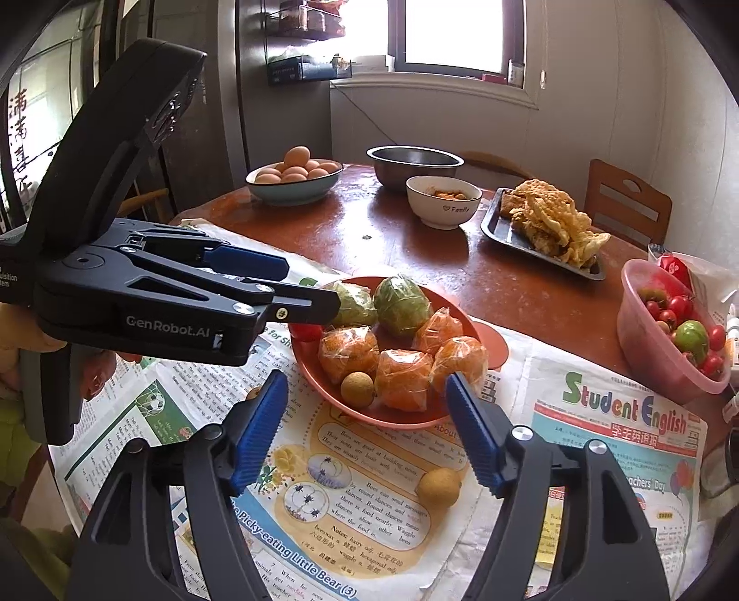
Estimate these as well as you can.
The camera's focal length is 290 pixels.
Question: Please identify which of the spot at (257, 213) and the spot at (165, 216) is nearest the camera.
1. the spot at (257, 213)
2. the spot at (165, 216)
Answer: 1

Question: Checking: how far is the spot at (368, 187) from my camera right now?
1. 53.7 cm
2. 24.7 cm
3. 117.0 cm
Answer: 1

Question: What's the z-distance of the spot at (396, 152) from the camera?
1. 26.3 cm
2. 12.4 cm
3. 55.4 cm
4. 5.9 cm
Answer: 3

Question: Measure how far the spot at (266, 404) and the spot at (212, 192) are from each other.
1. 101.0 cm
2. 172.7 cm
Answer: 1

Question: Depth-wise, the spot at (148, 411) or the spot at (212, 192): which comes first?
1. the spot at (212, 192)
2. the spot at (148, 411)
Answer: 2

